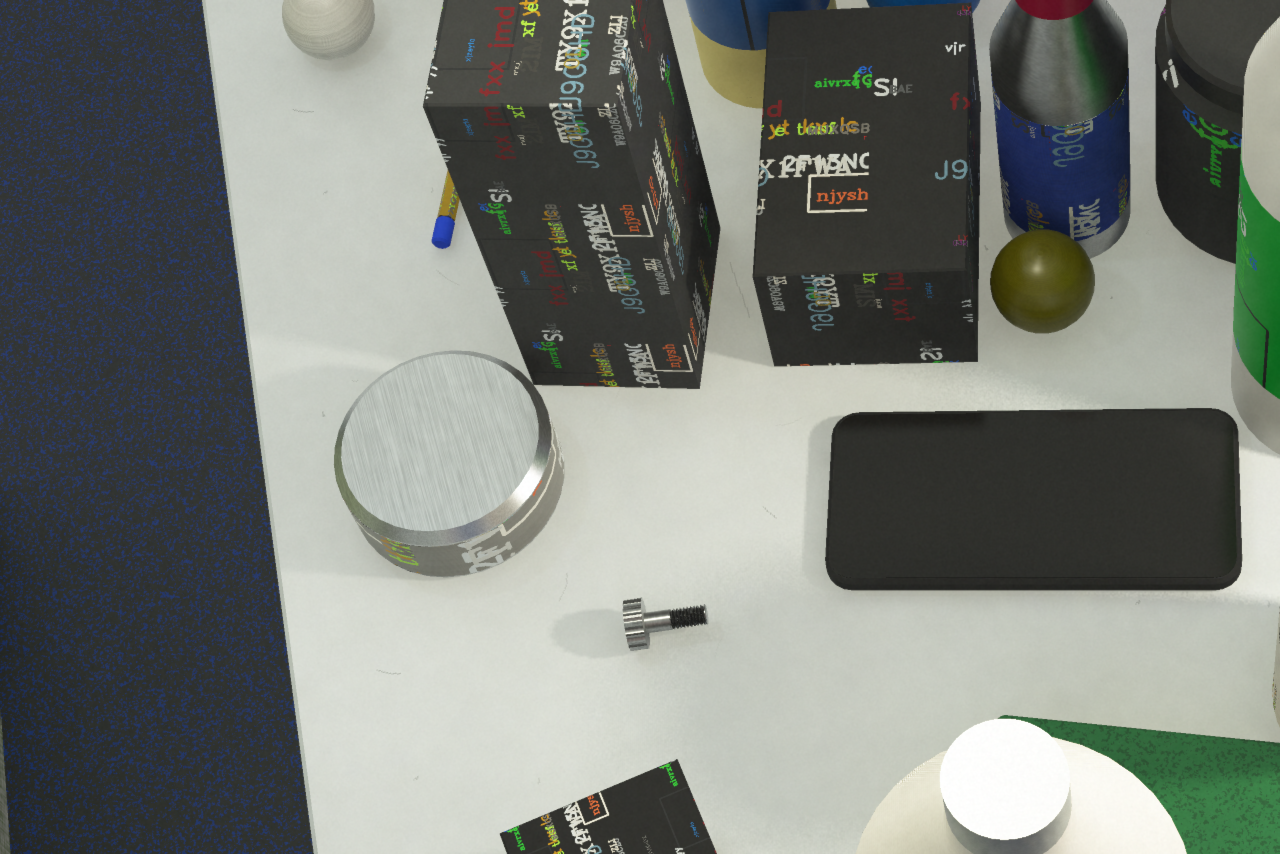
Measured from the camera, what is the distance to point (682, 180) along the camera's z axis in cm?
100.7

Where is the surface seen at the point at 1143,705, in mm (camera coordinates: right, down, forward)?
(180, 99, 959)

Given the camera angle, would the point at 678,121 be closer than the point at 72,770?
Yes

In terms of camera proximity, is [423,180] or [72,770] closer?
[423,180]

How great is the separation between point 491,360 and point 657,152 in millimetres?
123

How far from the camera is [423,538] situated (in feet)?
3.292

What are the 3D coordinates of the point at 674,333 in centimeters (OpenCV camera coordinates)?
(1.3, -3.5, 101.8)

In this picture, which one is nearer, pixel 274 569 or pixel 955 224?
pixel 955 224

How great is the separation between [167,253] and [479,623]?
1.007m

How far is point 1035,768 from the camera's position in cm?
62.4

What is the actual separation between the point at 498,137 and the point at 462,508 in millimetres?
157

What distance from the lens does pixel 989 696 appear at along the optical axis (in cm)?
97.0

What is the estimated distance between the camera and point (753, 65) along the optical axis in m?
1.090

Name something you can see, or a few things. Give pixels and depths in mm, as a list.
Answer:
- ball (1042,281): 1009 mm
- box (580,184): 936 mm

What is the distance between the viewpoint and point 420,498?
39.75 inches

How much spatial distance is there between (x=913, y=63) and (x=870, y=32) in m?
0.023

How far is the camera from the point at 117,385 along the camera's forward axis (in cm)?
191.4

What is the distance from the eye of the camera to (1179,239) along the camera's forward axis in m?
1.051
